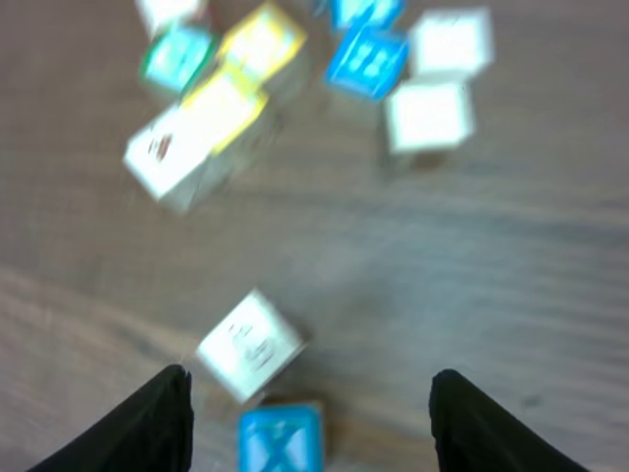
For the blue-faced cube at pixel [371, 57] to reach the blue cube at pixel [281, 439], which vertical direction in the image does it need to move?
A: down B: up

A

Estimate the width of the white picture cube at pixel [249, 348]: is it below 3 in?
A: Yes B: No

A

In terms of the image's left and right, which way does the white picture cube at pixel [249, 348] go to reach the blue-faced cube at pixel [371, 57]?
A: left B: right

B

